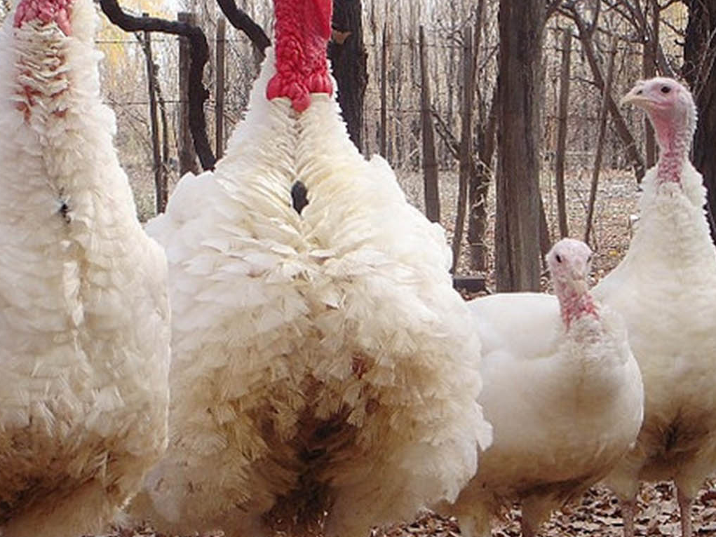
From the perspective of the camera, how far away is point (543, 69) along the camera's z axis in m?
9.43

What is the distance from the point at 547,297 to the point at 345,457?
1.58 metres

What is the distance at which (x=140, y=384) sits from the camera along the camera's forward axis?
3749 mm

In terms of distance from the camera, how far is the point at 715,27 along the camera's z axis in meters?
9.30

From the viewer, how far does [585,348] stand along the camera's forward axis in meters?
5.28

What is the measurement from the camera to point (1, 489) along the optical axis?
12.1 feet

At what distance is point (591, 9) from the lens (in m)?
14.5

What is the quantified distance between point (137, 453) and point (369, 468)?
0.97 meters

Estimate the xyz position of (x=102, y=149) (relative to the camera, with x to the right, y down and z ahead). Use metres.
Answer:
(-0.65, -0.30, 3.76)

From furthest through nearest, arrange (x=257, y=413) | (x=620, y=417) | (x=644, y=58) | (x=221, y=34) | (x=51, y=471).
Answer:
(x=221, y=34) > (x=644, y=58) > (x=620, y=417) > (x=257, y=413) > (x=51, y=471)

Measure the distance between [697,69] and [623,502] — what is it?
4060 millimetres

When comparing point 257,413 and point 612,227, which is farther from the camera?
point 612,227

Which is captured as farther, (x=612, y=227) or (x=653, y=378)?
(x=612, y=227)

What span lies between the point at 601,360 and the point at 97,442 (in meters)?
2.24

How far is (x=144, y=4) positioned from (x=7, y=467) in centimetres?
2313

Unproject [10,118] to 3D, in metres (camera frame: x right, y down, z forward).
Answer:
(-0.87, -0.37, 3.69)

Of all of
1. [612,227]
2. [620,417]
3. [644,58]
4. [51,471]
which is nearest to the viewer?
[51,471]

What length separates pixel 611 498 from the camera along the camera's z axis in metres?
7.66

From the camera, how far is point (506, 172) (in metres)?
9.20

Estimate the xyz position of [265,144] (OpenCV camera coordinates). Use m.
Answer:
(-0.29, -0.39, 4.63)

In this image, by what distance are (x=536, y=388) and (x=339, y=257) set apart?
1.31 meters

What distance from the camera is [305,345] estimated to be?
4258 millimetres

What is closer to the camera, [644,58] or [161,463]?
[161,463]
